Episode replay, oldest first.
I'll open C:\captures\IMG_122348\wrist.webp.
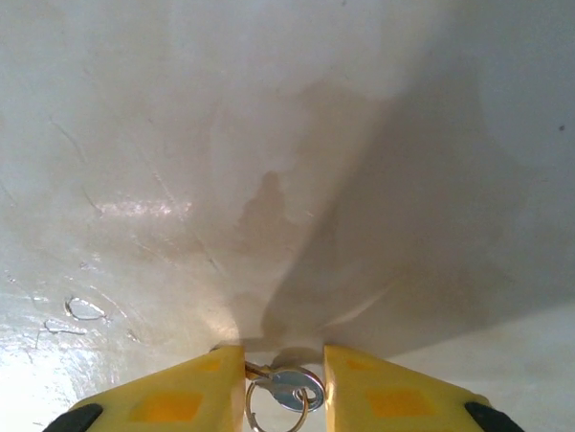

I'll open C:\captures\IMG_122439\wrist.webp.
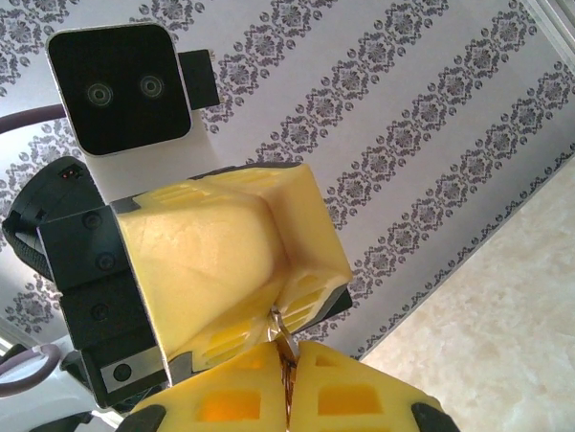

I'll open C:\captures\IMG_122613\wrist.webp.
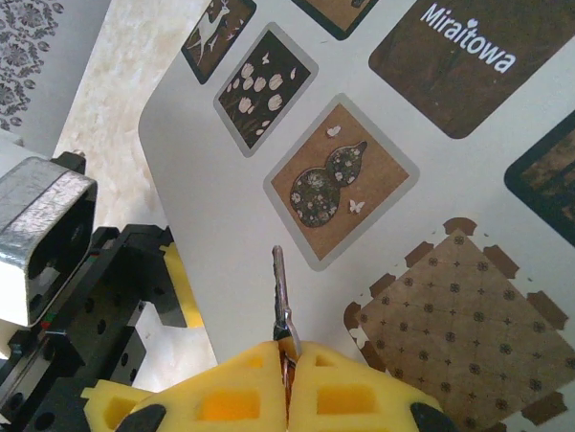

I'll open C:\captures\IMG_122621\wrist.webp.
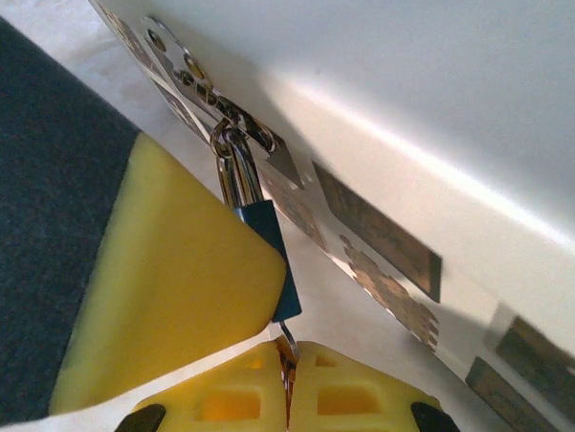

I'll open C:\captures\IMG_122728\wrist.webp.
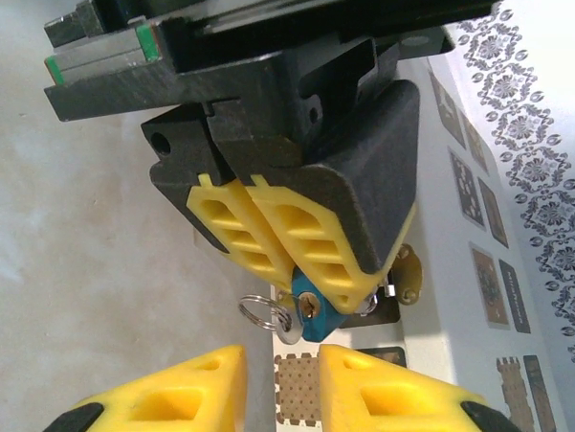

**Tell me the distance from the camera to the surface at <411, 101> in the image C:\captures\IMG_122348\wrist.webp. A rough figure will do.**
The depth is 6 cm.

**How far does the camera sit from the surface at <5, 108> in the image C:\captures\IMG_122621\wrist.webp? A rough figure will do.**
Looks like 4 cm.

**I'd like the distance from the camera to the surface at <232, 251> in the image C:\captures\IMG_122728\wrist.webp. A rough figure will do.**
Somewhere near 12 cm.

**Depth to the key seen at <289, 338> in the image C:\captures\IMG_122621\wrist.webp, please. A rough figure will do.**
Somewhere near 9 cm.

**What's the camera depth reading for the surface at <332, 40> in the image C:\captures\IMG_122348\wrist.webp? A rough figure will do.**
Its depth is about 6 cm.

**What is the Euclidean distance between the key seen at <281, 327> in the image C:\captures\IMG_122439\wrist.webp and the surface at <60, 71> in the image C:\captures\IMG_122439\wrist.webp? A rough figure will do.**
Best guess: 11 cm.

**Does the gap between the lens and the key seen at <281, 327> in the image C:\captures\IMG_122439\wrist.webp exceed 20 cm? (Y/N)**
N

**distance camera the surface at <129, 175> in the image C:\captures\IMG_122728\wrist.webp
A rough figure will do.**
It's 17 cm away.

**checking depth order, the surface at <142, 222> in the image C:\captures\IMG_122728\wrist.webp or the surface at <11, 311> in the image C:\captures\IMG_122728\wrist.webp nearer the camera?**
That's the surface at <11, 311> in the image C:\captures\IMG_122728\wrist.webp.

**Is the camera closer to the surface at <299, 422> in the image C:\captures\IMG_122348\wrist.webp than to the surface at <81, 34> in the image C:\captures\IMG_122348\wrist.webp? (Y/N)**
N

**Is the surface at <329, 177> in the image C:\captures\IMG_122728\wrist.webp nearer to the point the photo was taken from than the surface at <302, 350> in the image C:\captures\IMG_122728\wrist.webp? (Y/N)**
Y

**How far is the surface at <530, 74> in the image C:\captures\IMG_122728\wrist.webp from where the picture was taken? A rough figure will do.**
Approximately 49 cm.

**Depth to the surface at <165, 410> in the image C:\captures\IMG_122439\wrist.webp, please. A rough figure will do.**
Looks like 6 cm.

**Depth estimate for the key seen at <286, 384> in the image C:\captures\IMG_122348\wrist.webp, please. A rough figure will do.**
I'd estimate 9 cm.

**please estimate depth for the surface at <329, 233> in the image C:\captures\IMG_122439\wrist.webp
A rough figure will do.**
The camera is 9 cm from the surface at <329, 233> in the image C:\captures\IMG_122439\wrist.webp.

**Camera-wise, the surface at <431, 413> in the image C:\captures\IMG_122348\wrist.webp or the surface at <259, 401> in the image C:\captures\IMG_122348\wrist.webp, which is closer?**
The surface at <431, 413> in the image C:\captures\IMG_122348\wrist.webp is nearer.

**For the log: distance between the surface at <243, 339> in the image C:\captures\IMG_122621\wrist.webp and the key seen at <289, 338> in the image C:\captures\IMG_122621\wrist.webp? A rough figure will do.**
About 2 cm apart.

